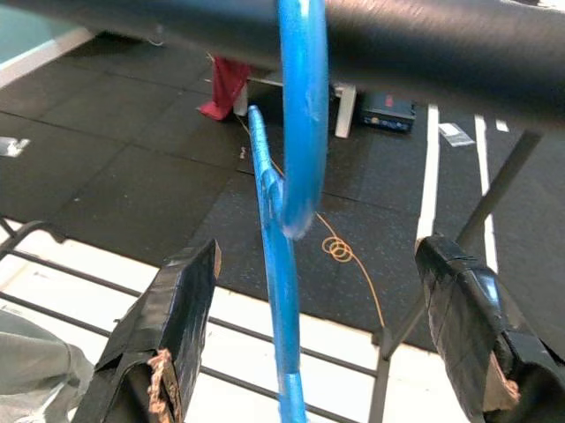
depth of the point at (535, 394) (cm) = 6.1
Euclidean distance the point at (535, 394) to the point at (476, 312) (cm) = 1.6
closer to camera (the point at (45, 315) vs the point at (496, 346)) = point at (496, 346)
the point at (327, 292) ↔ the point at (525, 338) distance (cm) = 93.6
